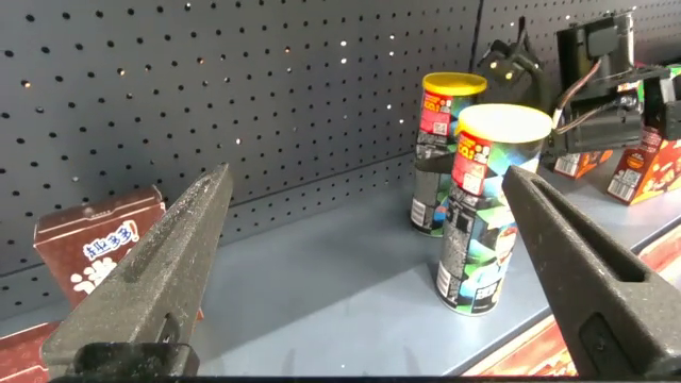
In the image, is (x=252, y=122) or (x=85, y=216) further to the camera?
(x=252, y=122)

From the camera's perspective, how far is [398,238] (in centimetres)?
48.6

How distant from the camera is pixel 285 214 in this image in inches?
20.69

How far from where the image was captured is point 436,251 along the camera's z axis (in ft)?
1.514

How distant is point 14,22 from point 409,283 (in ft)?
1.494

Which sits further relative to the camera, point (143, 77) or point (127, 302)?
point (143, 77)

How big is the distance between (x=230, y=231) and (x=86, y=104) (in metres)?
0.228

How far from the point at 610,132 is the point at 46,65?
558mm

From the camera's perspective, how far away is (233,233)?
1.626 feet

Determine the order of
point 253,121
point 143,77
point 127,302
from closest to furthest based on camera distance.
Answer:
1. point 127,302
2. point 143,77
3. point 253,121

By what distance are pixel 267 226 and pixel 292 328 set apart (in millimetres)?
187

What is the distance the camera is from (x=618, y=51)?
347 millimetres

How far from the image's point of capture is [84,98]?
33.9 cm

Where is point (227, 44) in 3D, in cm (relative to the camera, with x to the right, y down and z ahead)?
(-12.5, -16.4, 37.6)

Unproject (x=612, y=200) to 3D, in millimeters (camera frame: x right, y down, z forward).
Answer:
(427, 10, 541)

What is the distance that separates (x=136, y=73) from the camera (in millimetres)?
350

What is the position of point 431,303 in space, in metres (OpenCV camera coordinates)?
(0.101, 0.123, 0.388)

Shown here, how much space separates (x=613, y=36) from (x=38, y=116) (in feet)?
1.862

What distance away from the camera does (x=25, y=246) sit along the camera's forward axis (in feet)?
1.235

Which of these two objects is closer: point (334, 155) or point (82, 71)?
point (82, 71)

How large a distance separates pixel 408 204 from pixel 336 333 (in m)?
0.260

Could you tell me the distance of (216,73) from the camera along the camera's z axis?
0.387 m

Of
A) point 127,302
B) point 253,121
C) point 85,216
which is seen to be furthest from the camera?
point 253,121
